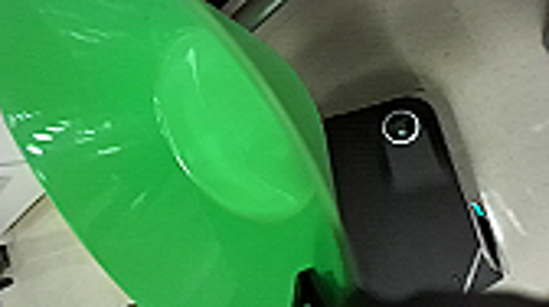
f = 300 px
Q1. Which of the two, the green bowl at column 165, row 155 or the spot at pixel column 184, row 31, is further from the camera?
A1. green bowl at column 165, row 155

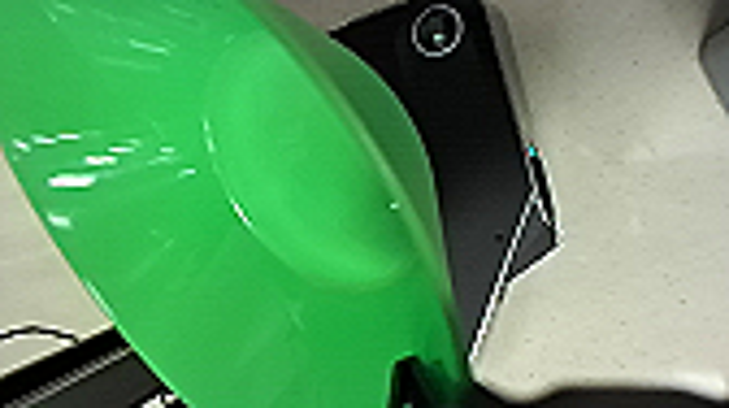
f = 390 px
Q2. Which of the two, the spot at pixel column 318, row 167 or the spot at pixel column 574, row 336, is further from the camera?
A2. spot at pixel column 574, row 336

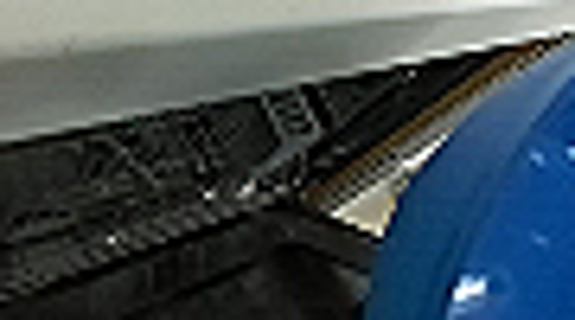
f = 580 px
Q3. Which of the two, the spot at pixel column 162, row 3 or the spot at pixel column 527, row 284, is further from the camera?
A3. spot at pixel column 527, row 284

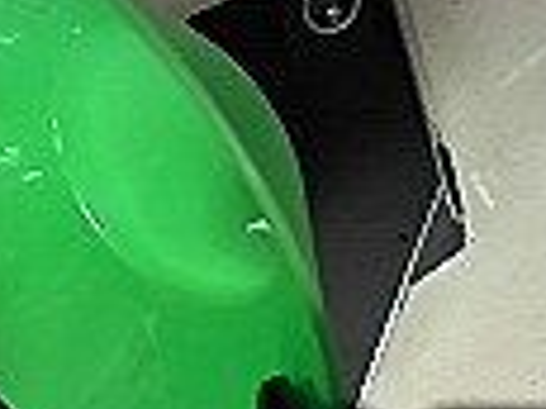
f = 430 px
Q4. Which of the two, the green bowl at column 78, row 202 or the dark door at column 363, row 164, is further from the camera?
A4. dark door

